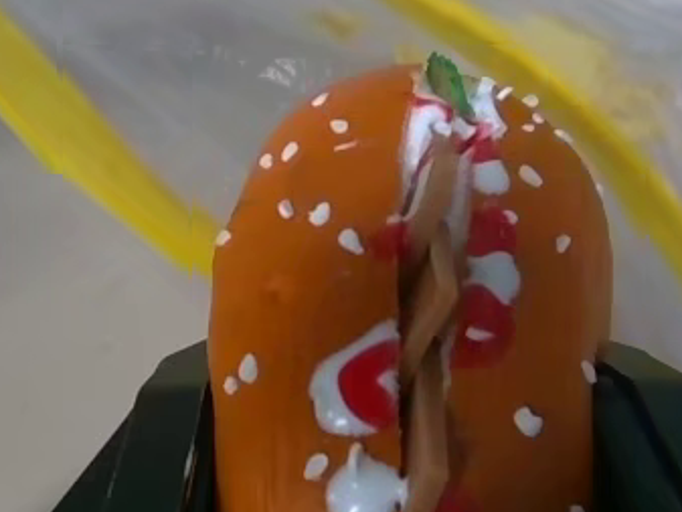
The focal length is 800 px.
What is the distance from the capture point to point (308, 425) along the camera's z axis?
0.207 feet

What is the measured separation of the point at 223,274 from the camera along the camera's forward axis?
0.243 ft

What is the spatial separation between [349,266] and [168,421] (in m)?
0.020

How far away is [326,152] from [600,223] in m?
0.028

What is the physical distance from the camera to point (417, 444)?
0.063m

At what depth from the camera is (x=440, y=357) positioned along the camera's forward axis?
0.067 metres

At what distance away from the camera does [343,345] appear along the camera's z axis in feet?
0.213

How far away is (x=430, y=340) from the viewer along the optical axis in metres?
0.066

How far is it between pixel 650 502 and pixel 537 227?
0.082 feet

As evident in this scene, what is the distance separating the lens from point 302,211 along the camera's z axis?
0.235ft

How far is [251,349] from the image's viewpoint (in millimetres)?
67

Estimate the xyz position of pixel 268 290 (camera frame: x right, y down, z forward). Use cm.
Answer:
(-0.6, 0.3, 6.8)

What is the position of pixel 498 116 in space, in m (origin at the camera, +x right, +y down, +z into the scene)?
(0.016, -0.014, 0.080)

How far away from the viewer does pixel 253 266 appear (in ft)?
0.231

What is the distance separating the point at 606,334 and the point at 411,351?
2.1 centimetres

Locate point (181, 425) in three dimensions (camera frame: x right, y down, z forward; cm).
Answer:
(-1.4, 1.4, 6.7)

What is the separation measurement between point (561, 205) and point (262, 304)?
30 mm
